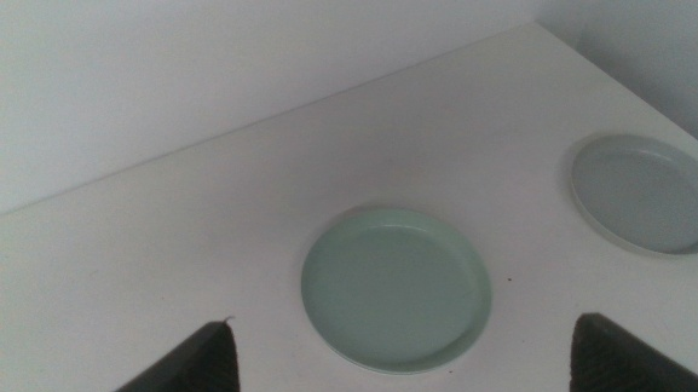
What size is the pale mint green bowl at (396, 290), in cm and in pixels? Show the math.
True size ≈ 18.1 cm
Edges: (303, 291), (490, 291)
Size in the image = 490 - 303 = 187 px
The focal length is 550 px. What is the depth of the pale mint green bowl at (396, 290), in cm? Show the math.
Depth = focal length * true size / size in the image = 550 * 18.1 / 187 = 53.2 cm
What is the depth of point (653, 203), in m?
0.635
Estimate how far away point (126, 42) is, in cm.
52.4
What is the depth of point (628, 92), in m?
0.768
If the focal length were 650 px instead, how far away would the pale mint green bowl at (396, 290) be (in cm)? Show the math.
Depth = focal length * true size / size in the image = 650 * 18.1 / 187 = 62.9 cm
